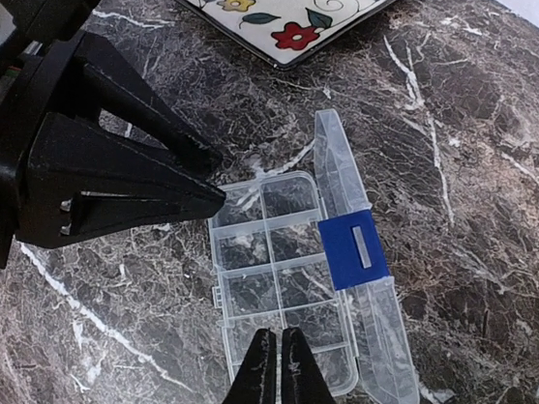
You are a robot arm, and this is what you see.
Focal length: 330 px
Sliding the blue latch over to the floral plate at 283,14 would move it in the image in this vertical direction: up.
With the floral plate at 283,14 as reference, camera depth of the blue latch: closer.
